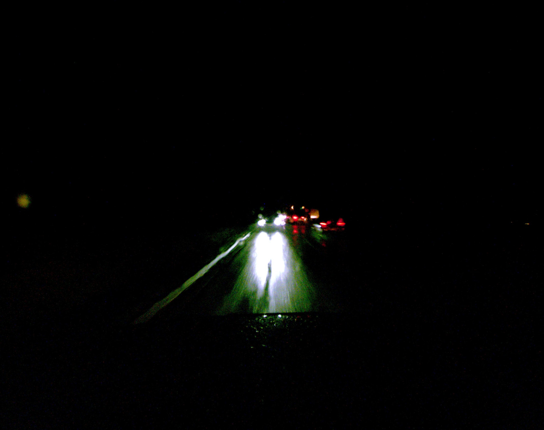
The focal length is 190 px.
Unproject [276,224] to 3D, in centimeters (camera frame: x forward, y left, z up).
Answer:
(1953, -38, -80)

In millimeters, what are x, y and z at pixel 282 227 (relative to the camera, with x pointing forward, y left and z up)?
(24195, -1207, -1303)

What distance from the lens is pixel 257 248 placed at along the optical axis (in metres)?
9.65

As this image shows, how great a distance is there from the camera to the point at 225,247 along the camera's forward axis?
895cm

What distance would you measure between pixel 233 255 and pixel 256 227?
47.7ft

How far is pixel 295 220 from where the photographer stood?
90.5 ft

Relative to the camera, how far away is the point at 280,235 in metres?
14.8

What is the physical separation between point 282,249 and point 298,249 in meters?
0.75

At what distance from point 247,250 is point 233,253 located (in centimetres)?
68

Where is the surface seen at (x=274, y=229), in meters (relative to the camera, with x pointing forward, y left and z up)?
(19.90, -0.15, -1.32)

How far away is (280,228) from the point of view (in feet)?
72.3

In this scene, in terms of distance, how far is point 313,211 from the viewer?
118 feet

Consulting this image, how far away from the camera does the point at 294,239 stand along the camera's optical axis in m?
12.6

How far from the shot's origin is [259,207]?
6458 centimetres

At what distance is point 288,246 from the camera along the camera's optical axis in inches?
390
